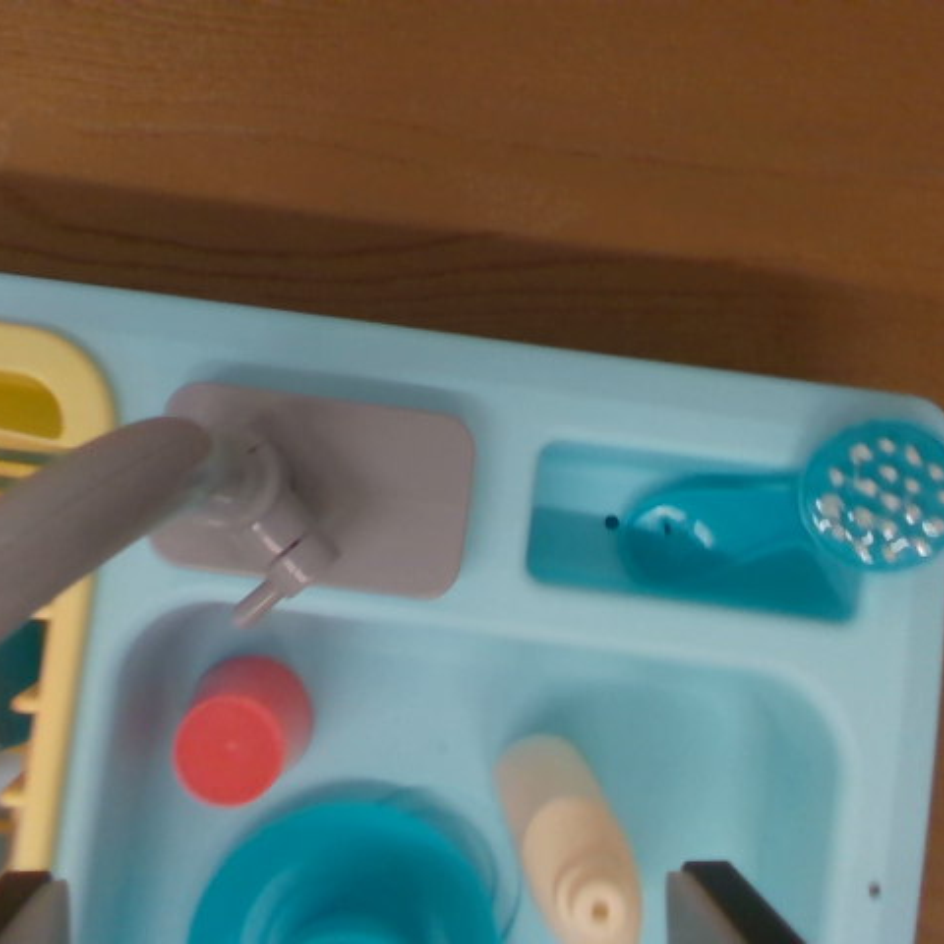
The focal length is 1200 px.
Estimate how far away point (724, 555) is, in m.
0.36
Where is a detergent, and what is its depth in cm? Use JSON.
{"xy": [573, 840], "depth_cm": 30.4}
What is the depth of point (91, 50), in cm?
43.5
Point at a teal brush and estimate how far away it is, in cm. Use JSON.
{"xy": [838, 512], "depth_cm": 31.7}
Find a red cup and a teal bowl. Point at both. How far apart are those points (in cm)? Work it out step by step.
Red cup: at (240, 734), depth: about 33.6 cm
Teal bowl: at (354, 874), depth: about 37.5 cm
Difference across the image: about 6.0 cm
Depth difference = 37.5 - 33.6 = 3.9 cm
Total distance = sqrt(difference across the image^2 + depth difference^2) = sqrt(6.0^2 + 3.9^2) = 7.2 cm
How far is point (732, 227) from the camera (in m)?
0.43
